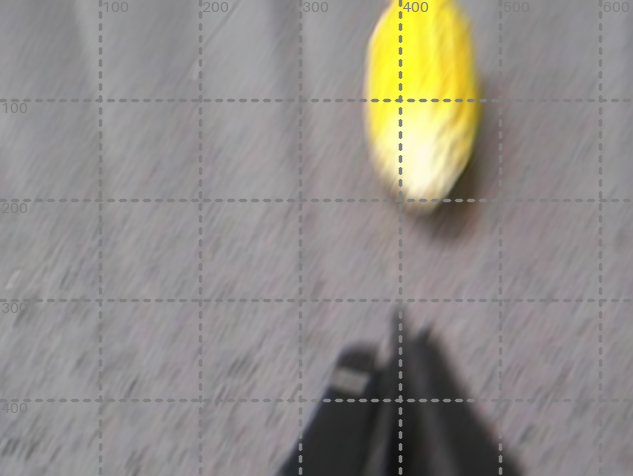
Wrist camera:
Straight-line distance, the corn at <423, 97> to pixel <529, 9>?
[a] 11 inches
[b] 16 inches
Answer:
a
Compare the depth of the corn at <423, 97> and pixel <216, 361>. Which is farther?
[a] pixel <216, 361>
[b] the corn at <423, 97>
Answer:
b
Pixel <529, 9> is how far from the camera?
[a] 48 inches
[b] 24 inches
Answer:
b
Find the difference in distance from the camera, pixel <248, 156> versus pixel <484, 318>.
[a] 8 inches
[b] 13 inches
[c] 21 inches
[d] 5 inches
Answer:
d
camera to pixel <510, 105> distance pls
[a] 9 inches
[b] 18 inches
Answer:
b
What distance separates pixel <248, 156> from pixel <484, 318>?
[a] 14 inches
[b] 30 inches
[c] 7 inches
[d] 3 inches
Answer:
c
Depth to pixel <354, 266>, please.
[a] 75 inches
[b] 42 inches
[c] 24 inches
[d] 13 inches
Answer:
d
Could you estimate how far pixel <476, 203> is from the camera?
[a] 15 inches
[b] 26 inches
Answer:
a
